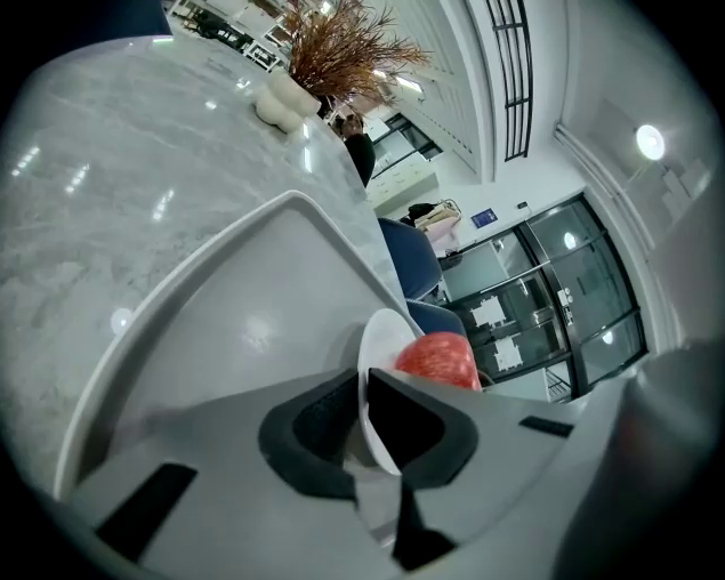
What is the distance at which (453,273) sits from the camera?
10.491ft

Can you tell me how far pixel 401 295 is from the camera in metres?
0.38

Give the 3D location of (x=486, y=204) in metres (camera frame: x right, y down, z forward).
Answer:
(2.384, -1.626, 2.688)

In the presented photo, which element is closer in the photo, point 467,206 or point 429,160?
point 467,206

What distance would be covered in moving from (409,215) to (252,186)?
10.852 feet

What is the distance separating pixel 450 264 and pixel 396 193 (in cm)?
186.1

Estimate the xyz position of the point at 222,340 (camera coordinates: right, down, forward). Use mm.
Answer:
(-73, 27, 73)

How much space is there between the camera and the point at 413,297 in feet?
2.08

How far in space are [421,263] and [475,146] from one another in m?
3.25

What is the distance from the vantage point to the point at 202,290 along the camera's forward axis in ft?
0.23

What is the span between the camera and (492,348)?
2616mm

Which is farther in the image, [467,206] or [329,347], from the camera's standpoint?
[467,206]

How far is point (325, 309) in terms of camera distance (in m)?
0.15

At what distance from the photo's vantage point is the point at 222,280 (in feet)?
0.27

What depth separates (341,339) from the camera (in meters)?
0.15

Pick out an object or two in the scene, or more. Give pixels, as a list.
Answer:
- apple (438, 356)

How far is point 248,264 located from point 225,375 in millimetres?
68

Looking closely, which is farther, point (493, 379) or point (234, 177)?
point (493, 379)
